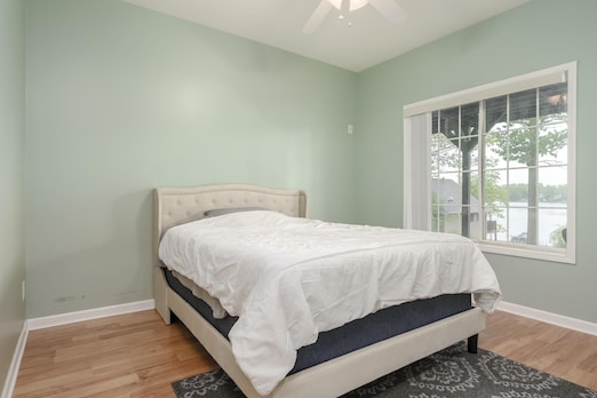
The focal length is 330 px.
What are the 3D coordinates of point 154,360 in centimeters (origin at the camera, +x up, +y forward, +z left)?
(-100, 208, 88)

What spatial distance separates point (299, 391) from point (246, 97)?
2986 mm

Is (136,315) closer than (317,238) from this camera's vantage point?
No

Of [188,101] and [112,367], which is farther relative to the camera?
[188,101]

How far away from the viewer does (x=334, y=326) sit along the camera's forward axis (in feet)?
4.70

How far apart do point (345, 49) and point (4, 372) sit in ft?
12.8

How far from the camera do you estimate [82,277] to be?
2762 mm

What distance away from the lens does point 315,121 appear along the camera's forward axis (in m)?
4.19

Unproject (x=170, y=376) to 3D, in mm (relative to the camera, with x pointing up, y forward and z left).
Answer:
(-1000, 1901, 716)

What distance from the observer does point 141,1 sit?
2937 millimetres

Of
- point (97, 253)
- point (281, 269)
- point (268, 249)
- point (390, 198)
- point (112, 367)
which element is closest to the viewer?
point (281, 269)

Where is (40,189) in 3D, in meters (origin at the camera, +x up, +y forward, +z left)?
(0.08, 2.60, 1.98)

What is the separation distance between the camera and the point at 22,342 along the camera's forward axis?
2.26 m

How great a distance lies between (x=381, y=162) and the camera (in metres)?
4.21

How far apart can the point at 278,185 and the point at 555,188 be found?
262 cm

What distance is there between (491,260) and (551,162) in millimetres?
1012

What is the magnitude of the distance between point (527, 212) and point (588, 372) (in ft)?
4.71

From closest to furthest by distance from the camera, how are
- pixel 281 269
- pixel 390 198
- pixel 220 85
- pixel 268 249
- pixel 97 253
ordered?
pixel 281 269, pixel 268 249, pixel 97 253, pixel 220 85, pixel 390 198

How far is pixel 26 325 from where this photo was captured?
2533 mm

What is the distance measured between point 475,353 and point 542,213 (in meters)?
1.52

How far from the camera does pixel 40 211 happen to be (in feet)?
8.55

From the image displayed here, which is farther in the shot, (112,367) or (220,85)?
(220,85)

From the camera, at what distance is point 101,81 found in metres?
2.83
